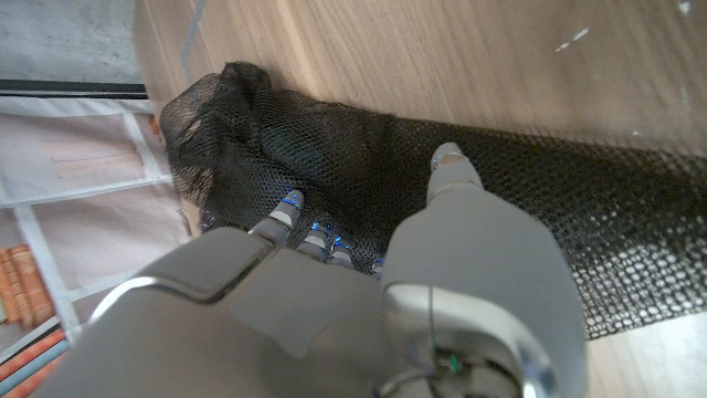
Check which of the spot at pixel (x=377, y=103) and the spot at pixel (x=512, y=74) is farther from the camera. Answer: spot at pixel (x=377, y=103)
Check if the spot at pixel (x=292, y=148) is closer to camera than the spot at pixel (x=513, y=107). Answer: No
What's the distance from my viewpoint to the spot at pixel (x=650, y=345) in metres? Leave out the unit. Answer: 0.125
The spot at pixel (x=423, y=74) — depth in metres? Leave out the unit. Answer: 0.171
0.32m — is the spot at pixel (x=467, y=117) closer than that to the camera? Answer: Yes
